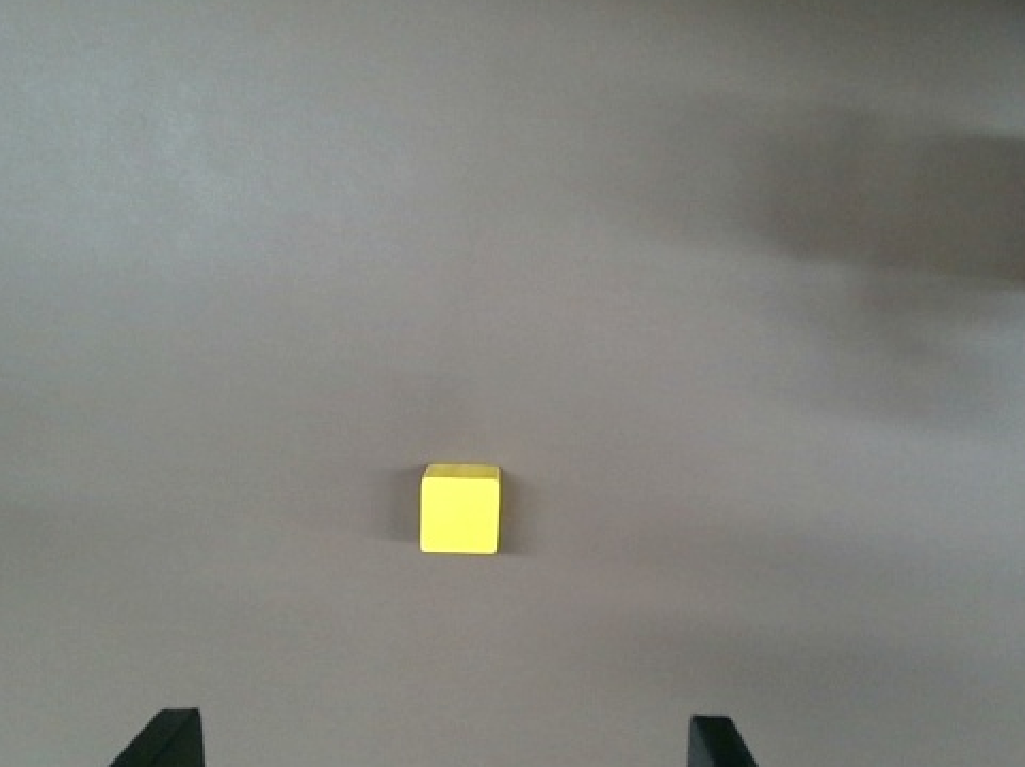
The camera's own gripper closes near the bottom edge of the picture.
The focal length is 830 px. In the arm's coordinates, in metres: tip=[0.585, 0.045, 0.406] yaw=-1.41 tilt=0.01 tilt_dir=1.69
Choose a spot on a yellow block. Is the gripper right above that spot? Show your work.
Yellow block: at (463, 495)
Going straight down, the gripper lands at: (493, 454)
Gap right in the image ≈ -0.018 m
Gap up in the image ≈ -0.018 m
Image right, in the arm's axes = (cos(yaw), sin(yaw)) = (cos(-1.41), sin(-1.41)) = (0.160, -0.987)
Image up, in the arm's axes = (-sin(yaw), cos(yaw)) = (0.987, 0.160)
Move = gap right * image right + gap up * image up = -0.018 * (0.160, -0.987) + (-0.018) * (0.987, 0.160) = (-0.021, 0.015) m
Goal = tip + move = (0.585, 0.045) + (-0.021, 0.015) = (0.564, 0.060) m
Distance to move = sqrt((-0.021)^2 + 0.015^2) = 0.026 m
Lined up (within 0.02 m)? 0.026 >= 0.02, so no
